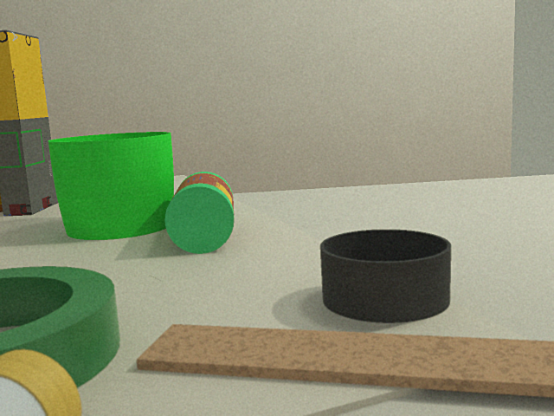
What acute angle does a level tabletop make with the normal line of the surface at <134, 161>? 1°
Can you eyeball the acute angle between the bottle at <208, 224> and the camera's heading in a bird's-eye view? 4°
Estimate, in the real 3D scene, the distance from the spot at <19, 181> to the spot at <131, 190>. 18.0 cm
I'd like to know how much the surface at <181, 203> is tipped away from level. 90°
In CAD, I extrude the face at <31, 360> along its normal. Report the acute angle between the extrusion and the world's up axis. 18°
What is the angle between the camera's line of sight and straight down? 79°
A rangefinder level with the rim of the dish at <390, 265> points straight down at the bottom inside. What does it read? 2.2 cm
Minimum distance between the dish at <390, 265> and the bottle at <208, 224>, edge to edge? 9.9 cm
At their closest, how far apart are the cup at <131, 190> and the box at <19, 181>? 8.3 cm
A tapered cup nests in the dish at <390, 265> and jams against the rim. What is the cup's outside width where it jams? 5.9 cm
